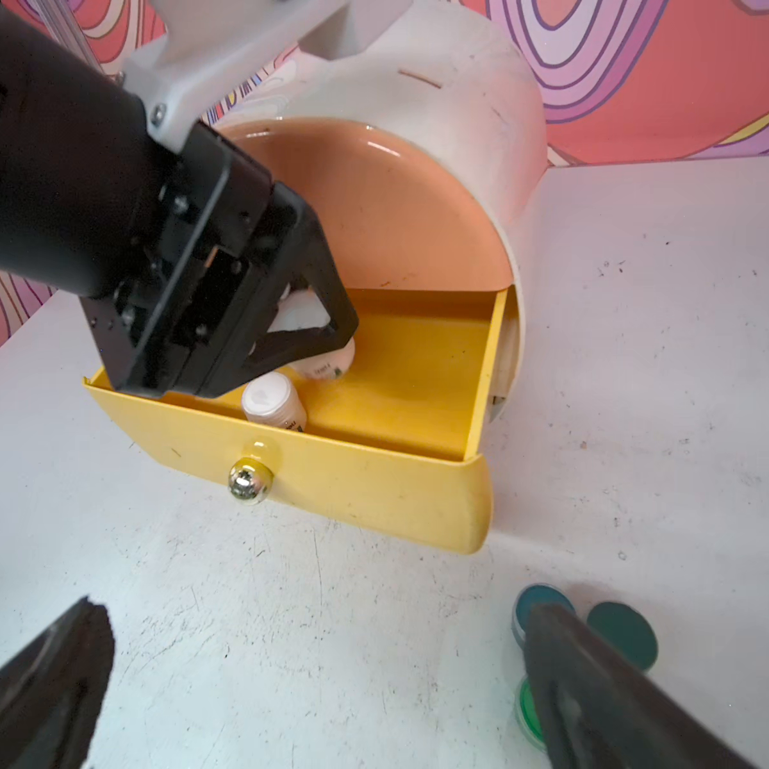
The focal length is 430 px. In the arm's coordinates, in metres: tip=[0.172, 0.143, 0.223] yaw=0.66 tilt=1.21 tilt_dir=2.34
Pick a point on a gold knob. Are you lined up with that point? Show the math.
Gold knob: pixel (248, 482)
Spot straight below the gripper: (423, 738)
Offset right in the picture ≈ -0.062 m
Offset up in the picture ≈ 0.083 m
Picture right, in the arm's axes = (cos(yaw), sin(yaw)) = (cos(0.66), sin(0.66)) = (0.790, 0.613)
Picture up, in the arm's axes = (-sin(yaw), cos(yaw)) = (-0.613, 0.790)
Move = offset right × picture right + offset up × picture up = -0.062 × (0.790, 0.613) + 0.083 × (-0.613, 0.790) = (-0.100, 0.028) m
Target = tip + move = (0.172, 0.143) + (-0.100, 0.028) = (0.072, 0.171) m
Distance to move = √((-0.100)² + 0.028²) = 0.104 m
Lined up (within 0.02 m)? 0.104 ≥ 0.02, so no
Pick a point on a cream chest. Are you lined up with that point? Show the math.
Cream chest: pixel (464, 100)
Spot straight below the gripper: (423, 738)
Offset right in the picture ≈ 0.070 m
Offset up in the picture ≈ 0.205 m
Picture right, in the arm's axes = (cos(yaw), sin(yaw)) = (cos(0.66), sin(0.66)) = (0.790, 0.613)
Picture up, in the arm's axes = (-sin(yaw), cos(yaw)) = (-0.613, 0.790)
Move = offset right × picture right + offset up × picture up = 0.070 × (0.790, 0.613) + 0.205 × (-0.613, 0.790) = (-0.070, 0.205) m
Target = tip + move = (0.172, 0.143) + (-0.070, 0.205) = (0.102, 0.348) m
Distance to move = √((-0.070)² + 0.205²) = 0.217 m
Lined up (within 0.02 m)? 0.217 ≥ 0.02, so no
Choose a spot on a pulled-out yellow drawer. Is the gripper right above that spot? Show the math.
Pulled-out yellow drawer: pixel (363, 479)
Spot straight below the gripper: (423, 738)
Offset right in the picture ≈ -0.003 m
Offset up in the picture ≈ 0.072 m
Picture right, in the arm's axes = (cos(yaw), sin(yaw)) = (cos(0.66), sin(0.66)) = (0.790, 0.613)
Picture up, in the arm's axes = (-sin(yaw), cos(yaw)) = (-0.613, 0.790)
Move = offset right × picture right + offset up × picture up = -0.003 × (0.790, 0.613) + 0.072 × (-0.613, 0.790) = (-0.047, 0.055) m
Target = tip + move = (0.172, 0.143) + (-0.047, 0.055) = (0.125, 0.198) m
Distance to move = √((-0.047)² + 0.055²) = 0.072 m
Lined up (within 0.02 m)? 0.072 ≥ 0.02, so no
